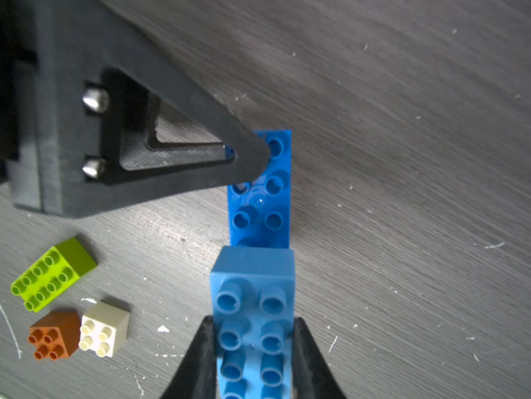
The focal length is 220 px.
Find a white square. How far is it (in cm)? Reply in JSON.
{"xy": [105, 320], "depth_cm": 19.2}
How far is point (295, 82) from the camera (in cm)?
14.8
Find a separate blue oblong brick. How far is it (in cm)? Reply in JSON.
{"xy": [260, 198], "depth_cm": 10.3}
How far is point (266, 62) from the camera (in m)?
0.148
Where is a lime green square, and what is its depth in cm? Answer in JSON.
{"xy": [65, 262], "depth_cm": 18.0}
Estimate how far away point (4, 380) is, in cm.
25.0
